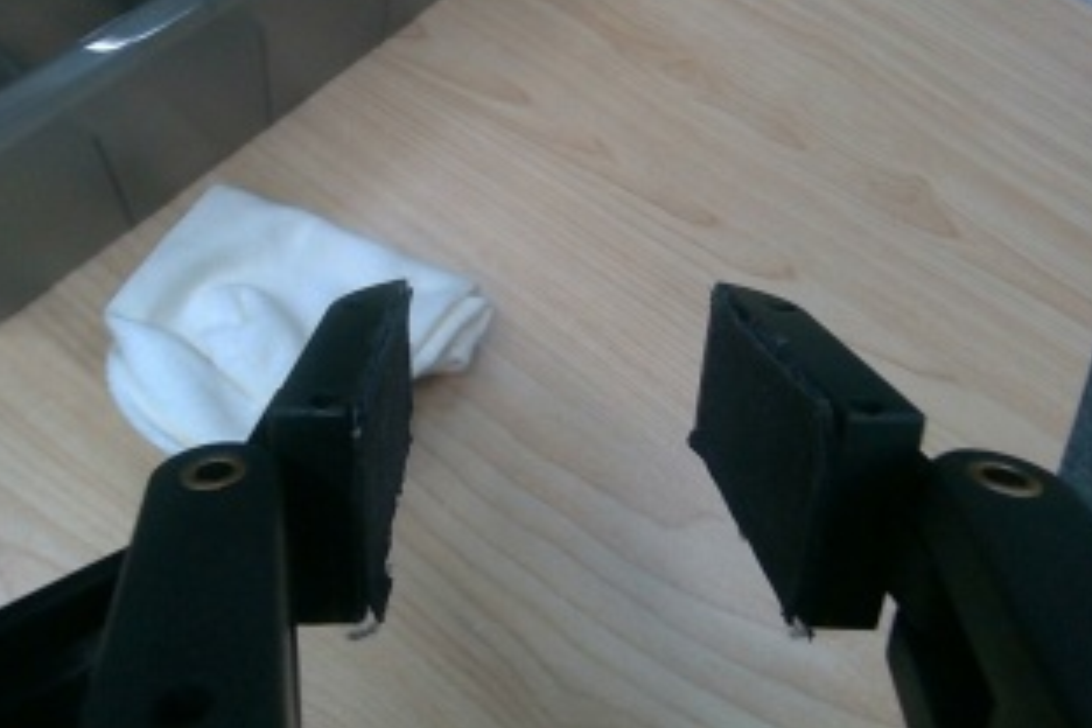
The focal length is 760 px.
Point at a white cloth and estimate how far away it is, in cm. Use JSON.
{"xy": [239, 320], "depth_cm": 20.7}
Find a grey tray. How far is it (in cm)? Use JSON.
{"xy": [5, 155], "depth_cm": 17.5}
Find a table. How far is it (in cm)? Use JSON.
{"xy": [831, 120], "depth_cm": 31.2}
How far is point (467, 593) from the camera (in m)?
0.209
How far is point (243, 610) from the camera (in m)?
0.054
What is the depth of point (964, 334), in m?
0.276
